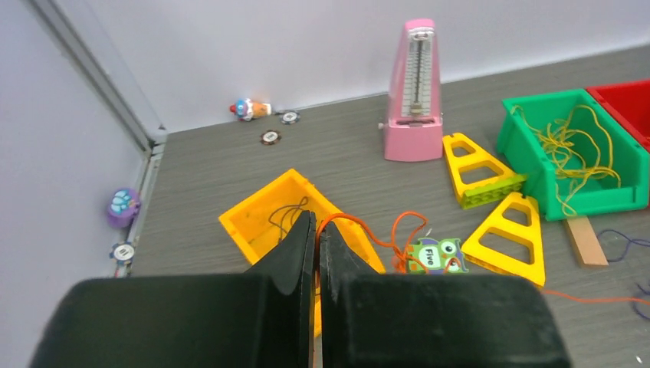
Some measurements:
Seen from the camera, the surface at (596, 73) lies at a depth of 24 inches.
The surface at (308, 88) appears at a camera distance of 26 inches.
The segment joining the surface at (375, 183) and the surface at (596, 73) has a length of 19 inches.
In the real scene, the surface at (579, 37) and the surface at (308, 88) are separated by 22 inches, point to point.
The distance from the camera to the surface at (195, 70) is 24 inches.
The photo places the surface at (375, 183) at a depth of 20 inches.
The surface at (146, 113) has a depth from the camera of 26 inches.
